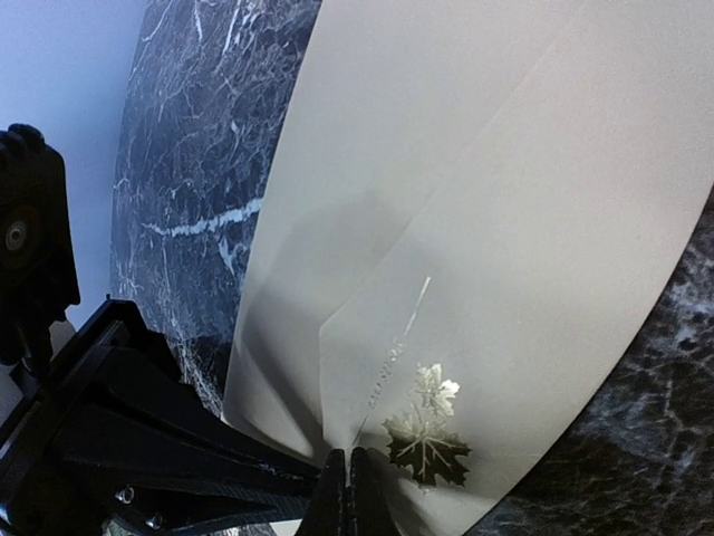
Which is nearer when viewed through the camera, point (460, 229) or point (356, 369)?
point (460, 229)

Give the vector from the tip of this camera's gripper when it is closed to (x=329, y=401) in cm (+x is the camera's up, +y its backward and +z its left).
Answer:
(1.4, -1.1, 0.5)

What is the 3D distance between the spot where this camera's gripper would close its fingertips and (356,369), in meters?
0.03

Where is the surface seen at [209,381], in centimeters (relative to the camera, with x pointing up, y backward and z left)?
(-5.8, -18.4, 7.1)

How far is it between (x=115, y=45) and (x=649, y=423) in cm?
66.6

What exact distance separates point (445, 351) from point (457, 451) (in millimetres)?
22

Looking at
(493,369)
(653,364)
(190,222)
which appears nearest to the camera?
(653,364)

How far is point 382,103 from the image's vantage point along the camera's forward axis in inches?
3.42

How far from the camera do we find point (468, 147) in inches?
2.75

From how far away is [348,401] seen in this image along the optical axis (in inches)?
3.86

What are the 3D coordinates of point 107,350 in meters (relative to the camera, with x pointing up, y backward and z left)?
(-0.027, -0.109, 0.080)

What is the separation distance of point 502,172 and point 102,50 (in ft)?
2.04

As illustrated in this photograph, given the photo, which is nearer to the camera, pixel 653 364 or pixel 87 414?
pixel 653 364

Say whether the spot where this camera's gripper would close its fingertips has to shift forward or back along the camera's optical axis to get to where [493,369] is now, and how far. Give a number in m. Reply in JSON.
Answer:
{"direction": "back", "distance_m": 0.027}

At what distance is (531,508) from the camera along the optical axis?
60 mm

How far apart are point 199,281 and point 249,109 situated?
91 millimetres

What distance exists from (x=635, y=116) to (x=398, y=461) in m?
0.09

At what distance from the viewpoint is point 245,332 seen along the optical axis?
144 millimetres

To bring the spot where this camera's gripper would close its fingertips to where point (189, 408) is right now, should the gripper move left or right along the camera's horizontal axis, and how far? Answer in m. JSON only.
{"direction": "left", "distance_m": 0.047}

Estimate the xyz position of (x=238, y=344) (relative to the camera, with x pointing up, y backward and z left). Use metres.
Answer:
(-0.031, -0.151, 0.045)

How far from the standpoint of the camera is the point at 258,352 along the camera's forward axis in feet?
0.45

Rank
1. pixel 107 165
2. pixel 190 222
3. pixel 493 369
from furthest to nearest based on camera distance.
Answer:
pixel 107 165, pixel 190 222, pixel 493 369

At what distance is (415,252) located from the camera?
8.1 cm

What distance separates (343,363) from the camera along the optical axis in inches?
3.92

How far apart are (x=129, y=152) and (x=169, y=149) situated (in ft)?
0.63

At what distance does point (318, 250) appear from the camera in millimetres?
107

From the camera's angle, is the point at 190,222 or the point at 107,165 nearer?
the point at 190,222
